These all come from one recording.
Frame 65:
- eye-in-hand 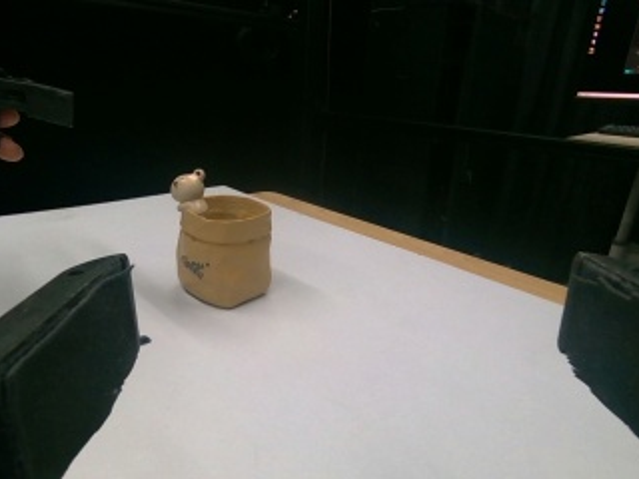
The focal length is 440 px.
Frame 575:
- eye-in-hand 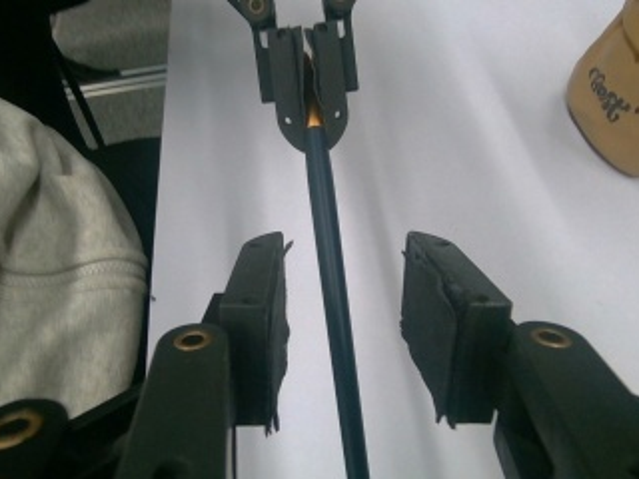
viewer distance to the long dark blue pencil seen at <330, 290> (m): 0.12
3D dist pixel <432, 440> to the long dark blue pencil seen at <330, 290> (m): 0.11
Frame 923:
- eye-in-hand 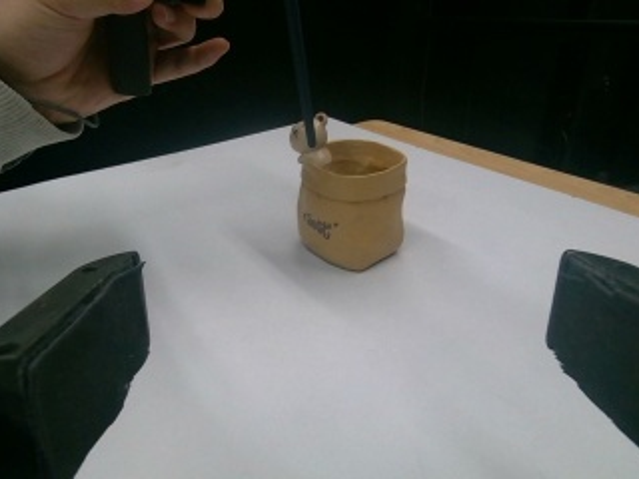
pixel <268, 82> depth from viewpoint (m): 1.15
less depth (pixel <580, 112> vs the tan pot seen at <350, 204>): tan pot seen at <350, 204>
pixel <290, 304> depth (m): 0.29
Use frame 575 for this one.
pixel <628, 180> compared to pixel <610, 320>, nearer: pixel <610, 320>
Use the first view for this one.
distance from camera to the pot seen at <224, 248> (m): 0.34
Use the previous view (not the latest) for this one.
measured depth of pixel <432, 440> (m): 0.18
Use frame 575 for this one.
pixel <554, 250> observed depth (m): 0.22
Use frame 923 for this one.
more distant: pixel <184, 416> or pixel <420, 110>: pixel <420, 110>
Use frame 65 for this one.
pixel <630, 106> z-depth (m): 1.44
